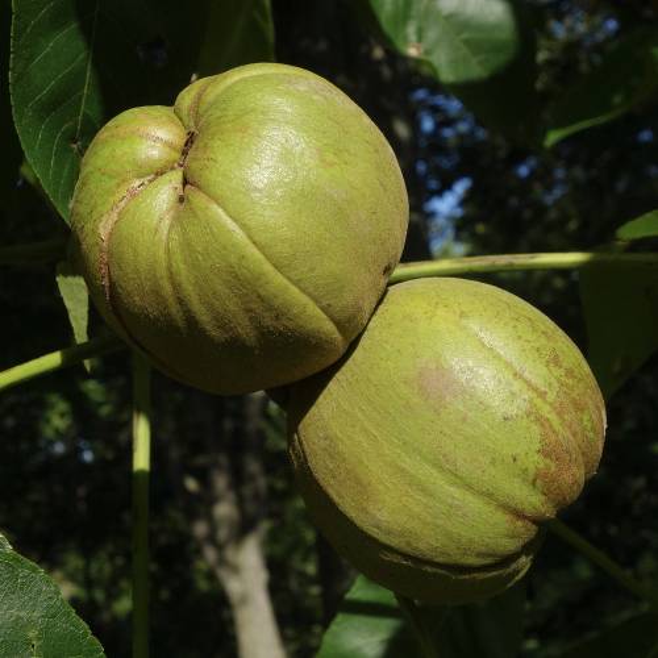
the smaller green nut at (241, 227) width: 4.3 centimetres
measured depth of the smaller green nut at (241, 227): 19.0 centimetres
